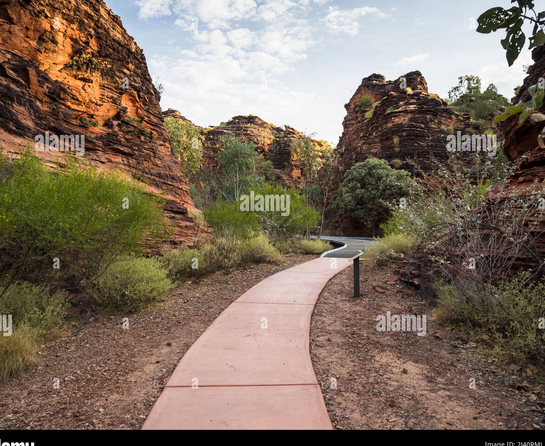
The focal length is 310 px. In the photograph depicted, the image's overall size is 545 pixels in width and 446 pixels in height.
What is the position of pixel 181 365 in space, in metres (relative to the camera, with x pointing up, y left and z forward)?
(-1.63, 1.04, 3.54)

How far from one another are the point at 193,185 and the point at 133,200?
1122 inches

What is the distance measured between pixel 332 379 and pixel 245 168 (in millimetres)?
31782

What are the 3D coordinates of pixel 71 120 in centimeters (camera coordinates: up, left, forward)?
(307, 602, 925)

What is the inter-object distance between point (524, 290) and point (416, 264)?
2899 mm

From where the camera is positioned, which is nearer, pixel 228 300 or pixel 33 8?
pixel 228 300

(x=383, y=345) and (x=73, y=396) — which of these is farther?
(x=383, y=345)

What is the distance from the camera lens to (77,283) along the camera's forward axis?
5654mm

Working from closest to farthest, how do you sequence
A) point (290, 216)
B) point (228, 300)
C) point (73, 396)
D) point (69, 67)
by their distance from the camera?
point (73, 396) → point (228, 300) → point (69, 67) → point (290, 216)

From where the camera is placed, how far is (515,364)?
359cm

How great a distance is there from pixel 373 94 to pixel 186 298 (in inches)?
1681

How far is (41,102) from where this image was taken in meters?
8.70

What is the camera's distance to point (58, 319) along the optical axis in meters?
4.56

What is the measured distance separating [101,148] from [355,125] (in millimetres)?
36354

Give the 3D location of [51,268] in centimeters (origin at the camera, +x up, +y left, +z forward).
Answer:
(-76, 366, 508)

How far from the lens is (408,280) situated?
22.7 ft

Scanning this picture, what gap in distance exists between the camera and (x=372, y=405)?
2.89 meters

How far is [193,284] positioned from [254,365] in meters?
4.44

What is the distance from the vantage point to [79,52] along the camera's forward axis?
1027 cm

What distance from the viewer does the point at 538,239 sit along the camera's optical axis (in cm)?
488

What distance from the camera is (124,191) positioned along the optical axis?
6196 millimetres

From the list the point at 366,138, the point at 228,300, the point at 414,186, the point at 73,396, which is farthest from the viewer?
the point at 366,138

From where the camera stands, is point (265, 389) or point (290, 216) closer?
point (265, 389)
